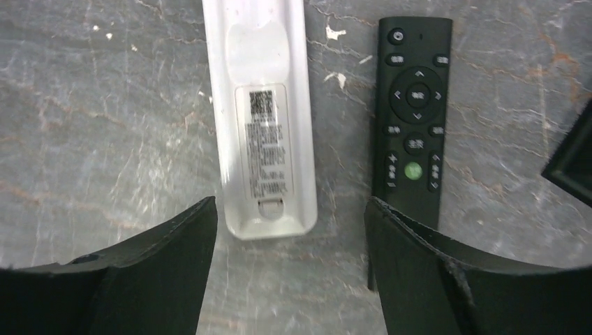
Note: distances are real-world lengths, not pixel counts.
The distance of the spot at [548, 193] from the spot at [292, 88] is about 17 cm.
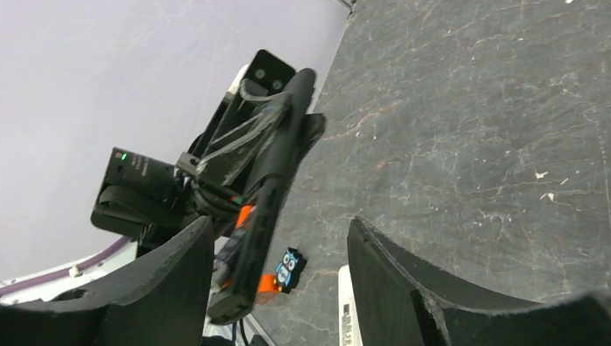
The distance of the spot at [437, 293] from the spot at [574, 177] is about 36 cm.
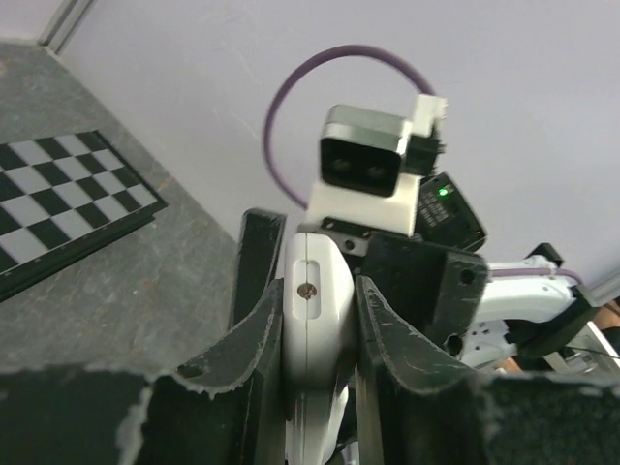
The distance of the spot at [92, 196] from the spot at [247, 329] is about 55 cm.
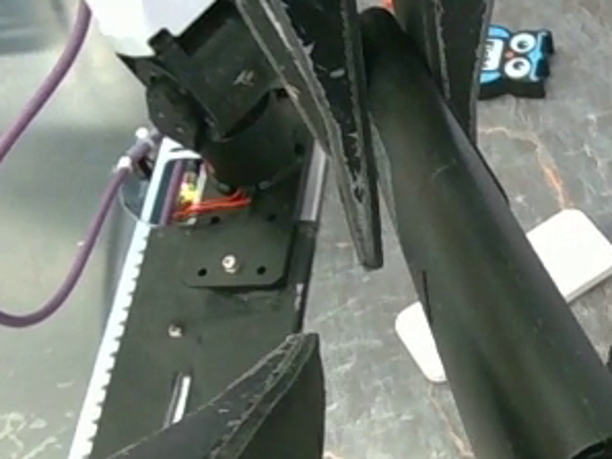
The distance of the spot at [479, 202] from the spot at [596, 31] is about 53 cm.
